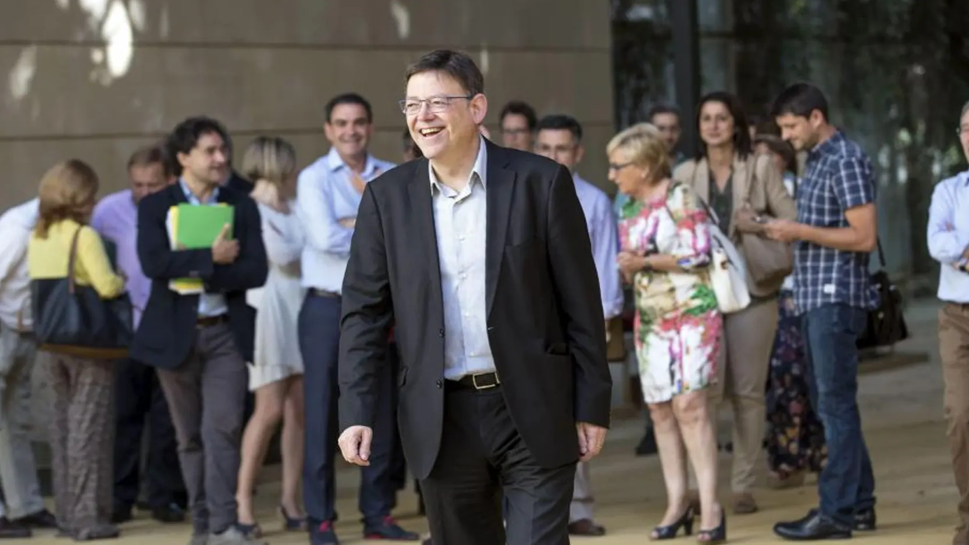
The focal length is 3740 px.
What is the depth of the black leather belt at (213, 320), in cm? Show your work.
Edge pixels: (196, 323), (229, 317)
Physical span ≈ 16.1 cm
Span in the image = √((229 − 196)² + (323 − 317)²) = 34 px
Depth = focal length × physical span / span in the image = 3740 × 16.1 / 34 = 1771.0 cm
